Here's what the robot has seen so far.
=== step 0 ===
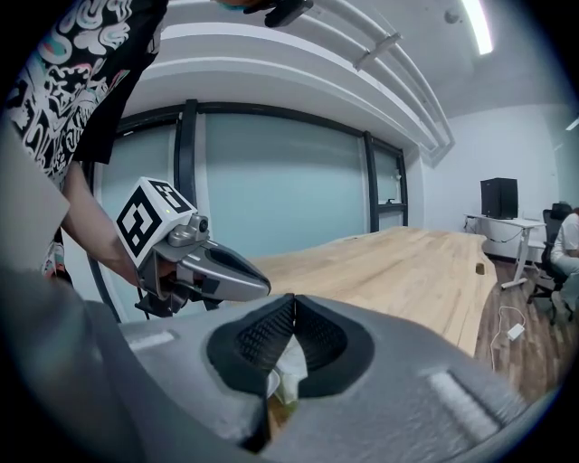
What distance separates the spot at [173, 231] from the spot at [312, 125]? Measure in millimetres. 1411 mm
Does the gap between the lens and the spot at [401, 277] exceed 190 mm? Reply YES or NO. YES
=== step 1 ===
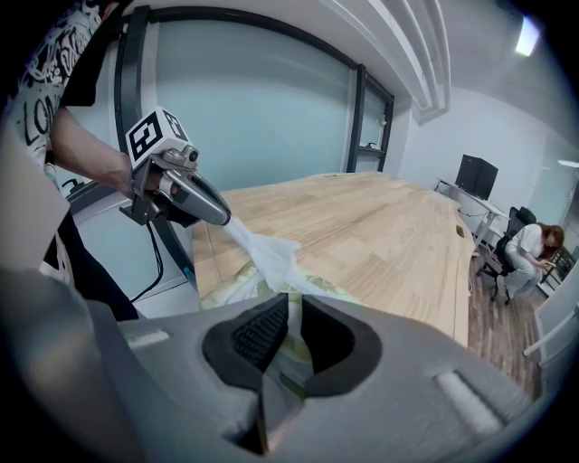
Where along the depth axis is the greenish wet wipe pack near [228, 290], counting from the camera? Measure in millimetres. 122 mm
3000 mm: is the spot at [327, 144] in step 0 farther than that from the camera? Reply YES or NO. NO
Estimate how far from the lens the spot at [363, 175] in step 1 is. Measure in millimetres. 848 mm
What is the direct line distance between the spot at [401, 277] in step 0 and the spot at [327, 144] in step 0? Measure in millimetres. 1276 mm
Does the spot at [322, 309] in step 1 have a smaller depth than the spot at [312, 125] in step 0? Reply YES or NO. YES
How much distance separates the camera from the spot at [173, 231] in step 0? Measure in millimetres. 117 mm
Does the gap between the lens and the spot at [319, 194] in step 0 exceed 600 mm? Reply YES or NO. YES
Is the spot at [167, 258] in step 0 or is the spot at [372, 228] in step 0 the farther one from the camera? the spot at [372, 228] in step 0
